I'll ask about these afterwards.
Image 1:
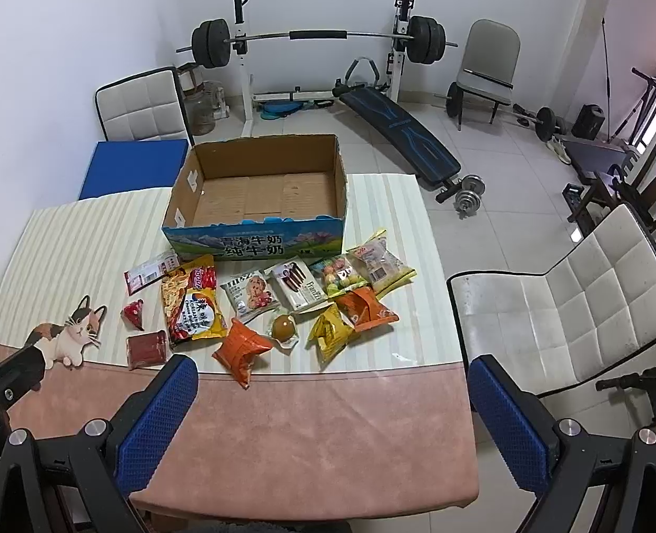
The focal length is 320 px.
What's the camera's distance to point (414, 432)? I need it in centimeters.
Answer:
47.2 cm
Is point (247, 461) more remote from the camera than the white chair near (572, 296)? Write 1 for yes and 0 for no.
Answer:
0
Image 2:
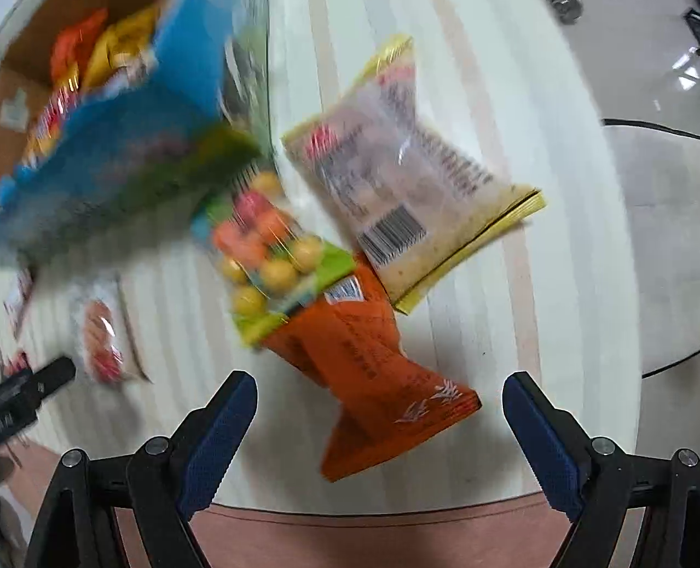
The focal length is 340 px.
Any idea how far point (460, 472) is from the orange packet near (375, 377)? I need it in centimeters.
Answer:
9.1 cm
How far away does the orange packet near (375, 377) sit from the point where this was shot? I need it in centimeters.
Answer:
15.0 cm
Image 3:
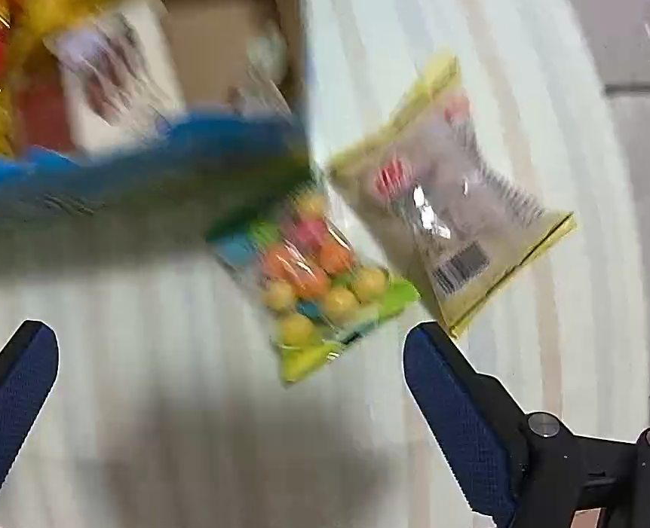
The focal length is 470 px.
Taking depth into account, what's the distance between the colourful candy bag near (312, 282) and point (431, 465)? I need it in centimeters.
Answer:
13.0 cm
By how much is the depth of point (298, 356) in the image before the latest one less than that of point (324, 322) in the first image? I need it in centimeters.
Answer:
37.1 cm
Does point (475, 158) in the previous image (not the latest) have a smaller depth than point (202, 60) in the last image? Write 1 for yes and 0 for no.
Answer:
1
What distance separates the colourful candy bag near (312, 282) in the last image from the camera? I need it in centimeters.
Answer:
23.1 cm
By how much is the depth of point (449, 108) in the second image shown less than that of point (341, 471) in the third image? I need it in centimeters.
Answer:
8.2 cm
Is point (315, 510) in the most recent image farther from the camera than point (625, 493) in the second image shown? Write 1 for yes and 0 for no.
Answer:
1
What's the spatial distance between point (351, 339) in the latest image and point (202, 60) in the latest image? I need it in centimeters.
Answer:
17.9 cm
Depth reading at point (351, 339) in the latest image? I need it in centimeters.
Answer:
23.5 cm
